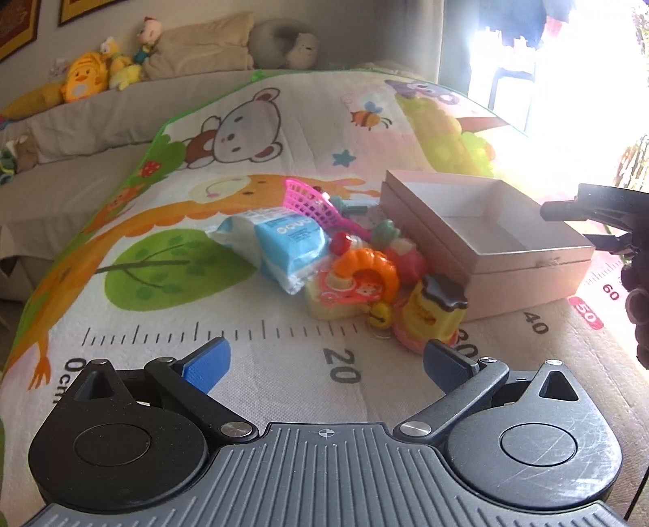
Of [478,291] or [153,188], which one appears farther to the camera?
[153,188]

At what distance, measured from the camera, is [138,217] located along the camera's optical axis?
35.8 centimetres

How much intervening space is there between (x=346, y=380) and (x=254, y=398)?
0.06 m

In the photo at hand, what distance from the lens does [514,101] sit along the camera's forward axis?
229.2cm

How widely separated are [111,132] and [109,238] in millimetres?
1079

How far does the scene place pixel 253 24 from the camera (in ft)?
3.20

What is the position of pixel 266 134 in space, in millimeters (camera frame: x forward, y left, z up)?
(612, 130, 292)

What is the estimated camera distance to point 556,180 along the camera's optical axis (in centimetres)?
46.5

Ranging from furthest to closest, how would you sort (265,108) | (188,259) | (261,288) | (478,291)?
(265,108) → (188,259) → (261,288) → (478,291)

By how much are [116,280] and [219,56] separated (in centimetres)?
113.8

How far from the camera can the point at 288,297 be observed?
251 mm

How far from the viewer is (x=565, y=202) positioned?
201mm

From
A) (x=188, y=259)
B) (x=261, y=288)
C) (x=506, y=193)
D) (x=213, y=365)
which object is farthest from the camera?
(x=506, y=193)

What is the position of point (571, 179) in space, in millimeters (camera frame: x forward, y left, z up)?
(455, -508, 183)

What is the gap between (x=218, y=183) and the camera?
46.5 cm

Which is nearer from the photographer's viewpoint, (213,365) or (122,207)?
(213,365)

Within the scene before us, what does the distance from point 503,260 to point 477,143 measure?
0.43 m

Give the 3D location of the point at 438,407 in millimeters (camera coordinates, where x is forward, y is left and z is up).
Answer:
(70, -29, -37)

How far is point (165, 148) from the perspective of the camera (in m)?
0.65

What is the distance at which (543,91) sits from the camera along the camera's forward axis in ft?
6.14

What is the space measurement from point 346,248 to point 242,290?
95mm

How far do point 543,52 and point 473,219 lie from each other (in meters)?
2.55
